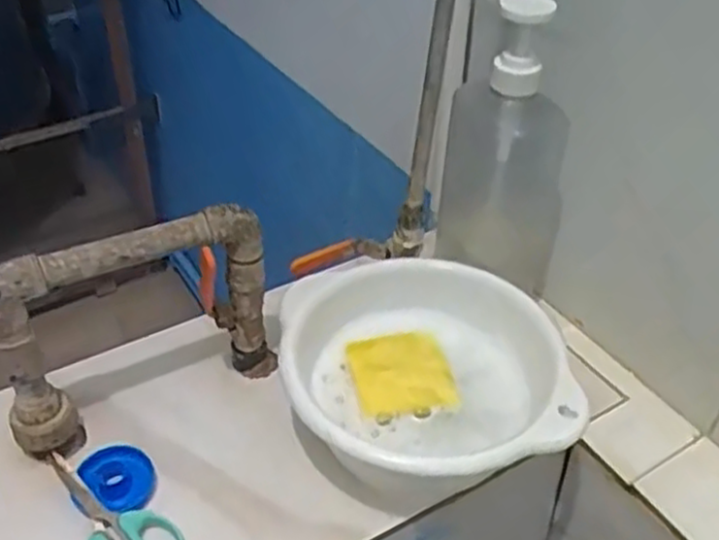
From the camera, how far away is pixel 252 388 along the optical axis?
24.50 inches

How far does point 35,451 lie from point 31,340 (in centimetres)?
9.7

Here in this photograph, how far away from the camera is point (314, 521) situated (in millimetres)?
526

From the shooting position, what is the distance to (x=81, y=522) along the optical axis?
522mm

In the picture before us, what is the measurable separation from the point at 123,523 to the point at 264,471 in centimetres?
10.4

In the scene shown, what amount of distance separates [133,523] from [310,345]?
0.580 ft

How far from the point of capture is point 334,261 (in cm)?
66.3

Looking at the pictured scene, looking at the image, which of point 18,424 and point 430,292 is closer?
point 18,424

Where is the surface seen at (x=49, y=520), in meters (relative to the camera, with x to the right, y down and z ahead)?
(-0.220, 0.177, 0.531)

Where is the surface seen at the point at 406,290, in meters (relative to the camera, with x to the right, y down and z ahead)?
(0.038, 0.017, 0.613)

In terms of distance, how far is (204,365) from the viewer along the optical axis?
63.7cm

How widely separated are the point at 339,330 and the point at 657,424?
0.262m

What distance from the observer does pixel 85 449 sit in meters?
0.567

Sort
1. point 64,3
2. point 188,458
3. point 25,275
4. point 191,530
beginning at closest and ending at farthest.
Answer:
point 25,275 < point 191,530 < point 188,458 < point 64,3

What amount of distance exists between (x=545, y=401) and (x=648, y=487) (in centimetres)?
11.0

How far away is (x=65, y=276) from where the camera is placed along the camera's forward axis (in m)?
0.482

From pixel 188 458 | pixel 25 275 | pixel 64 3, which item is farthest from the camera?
pixel 64 3

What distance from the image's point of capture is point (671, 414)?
61.3 cm

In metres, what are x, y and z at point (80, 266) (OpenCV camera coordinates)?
(-0.181, -0.002, 0.484)

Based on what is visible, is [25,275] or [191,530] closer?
[25,275]

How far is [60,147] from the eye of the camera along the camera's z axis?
5.252 ft

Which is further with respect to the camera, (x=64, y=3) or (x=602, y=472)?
(x=64, y=3)

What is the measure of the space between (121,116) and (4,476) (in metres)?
1.208
